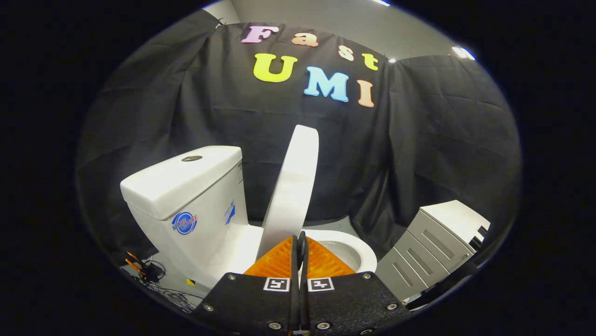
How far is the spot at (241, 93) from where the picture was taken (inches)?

Its depth is about 33.1 inches.

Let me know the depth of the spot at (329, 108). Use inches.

That's 40.1 inches.

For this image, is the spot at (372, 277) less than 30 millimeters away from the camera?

No.

